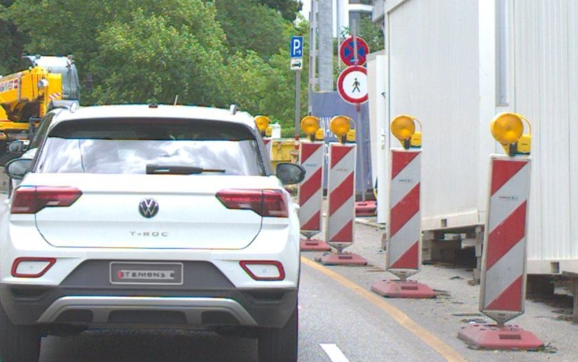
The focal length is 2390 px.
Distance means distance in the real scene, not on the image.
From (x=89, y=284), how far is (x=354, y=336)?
4043 mm

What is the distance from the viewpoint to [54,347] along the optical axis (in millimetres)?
13717

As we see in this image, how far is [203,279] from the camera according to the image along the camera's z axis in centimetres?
1308

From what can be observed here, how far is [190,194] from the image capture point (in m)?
13.2

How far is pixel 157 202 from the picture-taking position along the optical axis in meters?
13.1

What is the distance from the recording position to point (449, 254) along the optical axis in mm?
25268

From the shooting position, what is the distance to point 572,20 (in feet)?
63.1

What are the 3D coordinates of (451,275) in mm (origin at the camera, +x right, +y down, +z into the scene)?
(1594, 923, 23567)

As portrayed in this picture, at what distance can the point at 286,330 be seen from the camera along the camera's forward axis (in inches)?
515

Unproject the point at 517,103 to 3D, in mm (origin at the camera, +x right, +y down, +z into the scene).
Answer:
(2145, -719, 22468)

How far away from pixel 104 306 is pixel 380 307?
21.9 ft

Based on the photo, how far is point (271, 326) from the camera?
519 inches

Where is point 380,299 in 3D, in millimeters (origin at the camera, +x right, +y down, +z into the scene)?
(769, 989, 20226)

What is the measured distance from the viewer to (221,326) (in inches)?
517

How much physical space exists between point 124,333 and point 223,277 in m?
0.64

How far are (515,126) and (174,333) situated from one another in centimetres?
979
